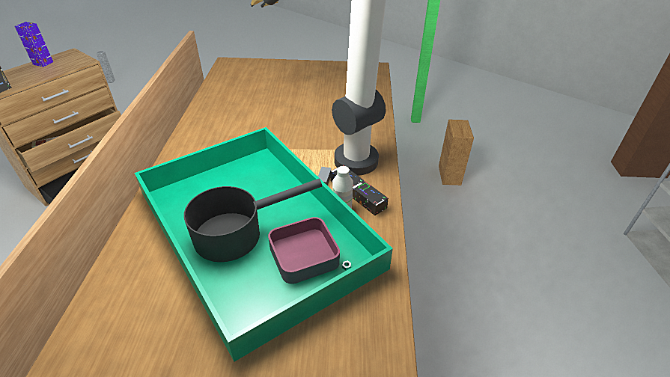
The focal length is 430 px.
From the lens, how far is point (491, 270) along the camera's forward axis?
207.4 centimetres

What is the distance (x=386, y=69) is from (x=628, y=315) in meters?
1.511

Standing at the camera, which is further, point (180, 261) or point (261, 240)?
point (261, 240)

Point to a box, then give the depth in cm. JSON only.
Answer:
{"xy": [365, 194], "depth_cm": 116.0}

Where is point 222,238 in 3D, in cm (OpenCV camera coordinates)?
(-25.4, 11.4, 97.4)

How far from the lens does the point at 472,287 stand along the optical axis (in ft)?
6.556

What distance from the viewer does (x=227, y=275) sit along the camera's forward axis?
0.998 meters

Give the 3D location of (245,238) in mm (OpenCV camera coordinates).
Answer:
(-211, 119, 1012)

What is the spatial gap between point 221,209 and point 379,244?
0.430 meters

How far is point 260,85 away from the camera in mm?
1694

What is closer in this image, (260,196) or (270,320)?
(270,320)

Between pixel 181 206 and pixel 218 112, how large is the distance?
0.491m

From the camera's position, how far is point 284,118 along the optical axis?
151.4 cm

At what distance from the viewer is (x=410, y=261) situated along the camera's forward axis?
2111 millimetres

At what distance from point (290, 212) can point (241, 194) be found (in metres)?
0.143

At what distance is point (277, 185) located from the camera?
1238mm

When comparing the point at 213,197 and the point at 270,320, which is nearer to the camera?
the point at 270,320

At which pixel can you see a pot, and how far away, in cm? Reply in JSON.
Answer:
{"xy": [230, 217], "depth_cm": 113.6}

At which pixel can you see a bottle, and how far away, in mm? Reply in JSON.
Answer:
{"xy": [343, 185], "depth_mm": 1095}

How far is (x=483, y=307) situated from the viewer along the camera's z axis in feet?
6.290

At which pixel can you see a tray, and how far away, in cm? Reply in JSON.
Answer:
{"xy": [304, 250], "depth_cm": 105.4}
